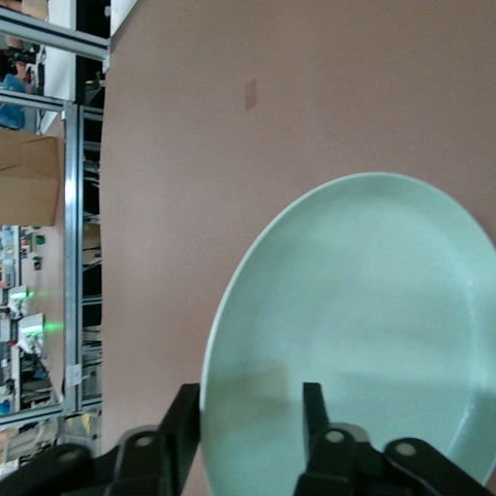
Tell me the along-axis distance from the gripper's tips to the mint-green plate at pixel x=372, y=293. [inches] ~1.3 inches.
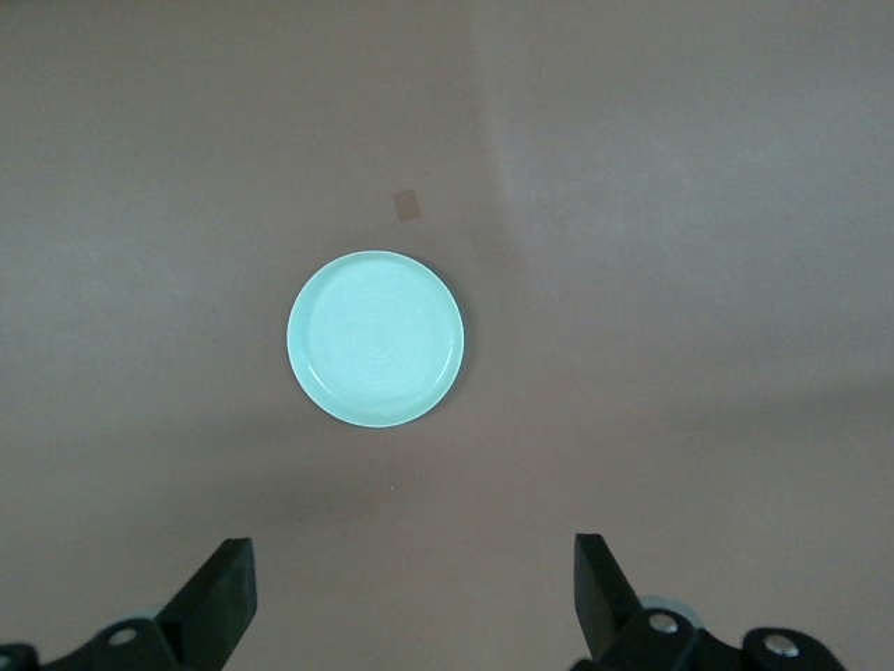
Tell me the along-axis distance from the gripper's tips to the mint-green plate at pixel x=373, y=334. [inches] ~16.4 inches.
